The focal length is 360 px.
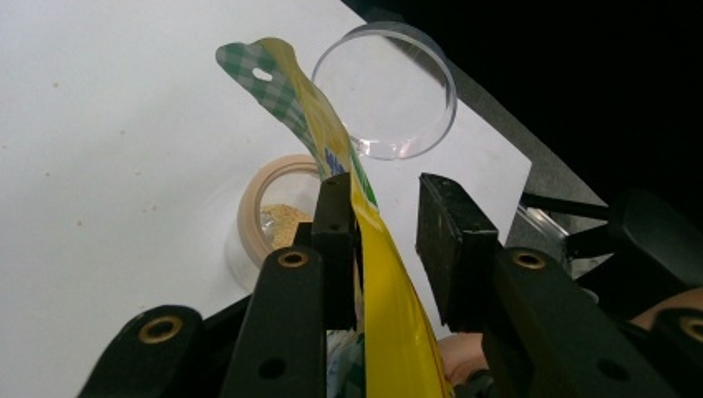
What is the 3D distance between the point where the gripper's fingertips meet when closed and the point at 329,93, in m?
0.12

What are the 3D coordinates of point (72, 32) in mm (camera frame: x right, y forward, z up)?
(-224, 288, 134)

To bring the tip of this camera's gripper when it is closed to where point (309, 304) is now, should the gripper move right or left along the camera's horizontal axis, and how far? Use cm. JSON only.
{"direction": "left", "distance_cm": 1.8}

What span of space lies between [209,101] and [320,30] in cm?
15.9

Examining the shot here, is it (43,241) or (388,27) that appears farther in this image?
(43,241)

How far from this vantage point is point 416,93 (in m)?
0.19

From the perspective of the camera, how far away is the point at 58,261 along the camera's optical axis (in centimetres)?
23.2

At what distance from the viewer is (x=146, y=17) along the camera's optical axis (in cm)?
31.8

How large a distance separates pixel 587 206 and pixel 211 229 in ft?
4.58

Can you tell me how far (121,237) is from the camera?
0.822ft

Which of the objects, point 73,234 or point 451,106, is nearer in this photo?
point 451,106

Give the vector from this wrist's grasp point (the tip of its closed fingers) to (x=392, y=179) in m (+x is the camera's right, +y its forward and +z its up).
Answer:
(0.032, 0.250, 0.025)

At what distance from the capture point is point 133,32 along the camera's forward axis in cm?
30.8

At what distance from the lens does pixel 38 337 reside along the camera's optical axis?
21.5cm

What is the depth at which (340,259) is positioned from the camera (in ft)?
0.27

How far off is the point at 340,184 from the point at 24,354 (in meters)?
0.23

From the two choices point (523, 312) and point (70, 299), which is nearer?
point (523, 312)

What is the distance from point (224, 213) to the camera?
28.6cm

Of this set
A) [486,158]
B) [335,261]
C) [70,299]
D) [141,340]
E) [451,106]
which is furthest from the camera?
[486,158]

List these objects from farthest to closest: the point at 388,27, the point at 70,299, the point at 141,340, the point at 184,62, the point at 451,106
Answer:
the point at 184,62, the point at 70,299, the point at 451,106, the point at 388,27, the point at 141,340

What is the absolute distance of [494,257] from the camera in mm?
75

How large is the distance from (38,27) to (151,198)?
0.16 meters

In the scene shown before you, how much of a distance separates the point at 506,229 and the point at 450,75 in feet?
0.91

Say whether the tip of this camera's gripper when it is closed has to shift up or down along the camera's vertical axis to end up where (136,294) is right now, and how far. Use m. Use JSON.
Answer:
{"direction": "down", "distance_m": 0.059}

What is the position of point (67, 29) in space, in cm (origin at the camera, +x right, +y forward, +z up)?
(-22.7, 28.7, 13.6)

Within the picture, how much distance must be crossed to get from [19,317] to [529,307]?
282 millimetres

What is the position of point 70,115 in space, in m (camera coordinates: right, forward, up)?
(-0.208, 0.265, 0.062)
